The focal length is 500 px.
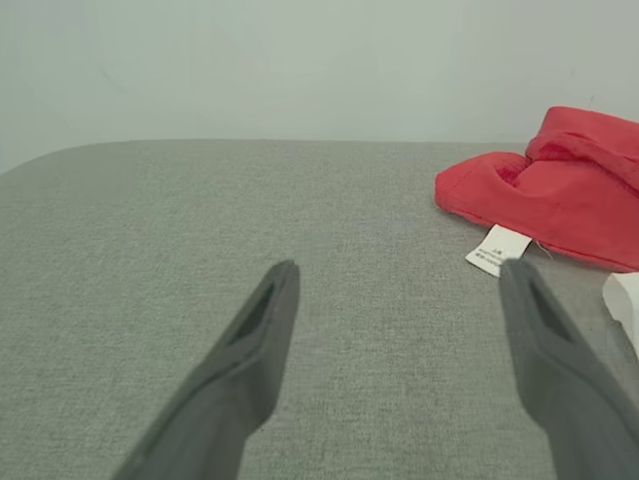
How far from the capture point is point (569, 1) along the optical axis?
551mm

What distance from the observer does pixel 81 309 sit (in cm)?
28.6

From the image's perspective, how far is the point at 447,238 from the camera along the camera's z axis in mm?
306

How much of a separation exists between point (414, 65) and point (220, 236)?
393 mm

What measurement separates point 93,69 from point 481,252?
0.562 metres

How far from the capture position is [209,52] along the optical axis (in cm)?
62.8

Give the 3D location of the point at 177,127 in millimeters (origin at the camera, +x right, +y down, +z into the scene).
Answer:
(-180, -145, 681)

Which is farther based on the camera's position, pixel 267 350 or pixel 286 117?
pixel 286 117

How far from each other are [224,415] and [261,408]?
0.012m

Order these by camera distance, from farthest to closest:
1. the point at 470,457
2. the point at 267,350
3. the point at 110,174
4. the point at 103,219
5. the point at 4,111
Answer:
the point at 4,111, the point at 110,174, the point at 103,219, the point at 470,457, the point at 267,350

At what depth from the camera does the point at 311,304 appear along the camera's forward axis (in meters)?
0.268

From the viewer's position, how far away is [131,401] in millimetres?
232

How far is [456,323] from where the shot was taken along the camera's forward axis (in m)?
0.245

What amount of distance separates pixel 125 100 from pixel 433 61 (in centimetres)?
38.8

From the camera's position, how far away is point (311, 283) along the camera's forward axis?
0.280 metres

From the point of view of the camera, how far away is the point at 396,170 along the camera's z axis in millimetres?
399

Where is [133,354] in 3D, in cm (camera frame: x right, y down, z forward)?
(-8.9, 5.6, 25.3)

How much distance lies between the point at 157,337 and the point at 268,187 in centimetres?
15.9

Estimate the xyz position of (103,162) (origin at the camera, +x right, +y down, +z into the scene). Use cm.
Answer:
(-18.6, -6.8, 46.6)

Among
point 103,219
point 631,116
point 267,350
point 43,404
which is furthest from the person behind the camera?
point 631,116

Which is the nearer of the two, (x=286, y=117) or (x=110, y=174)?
(x=110, y=174)

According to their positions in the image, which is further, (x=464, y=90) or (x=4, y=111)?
(x=4, y=111)

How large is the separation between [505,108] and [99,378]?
1.838ft
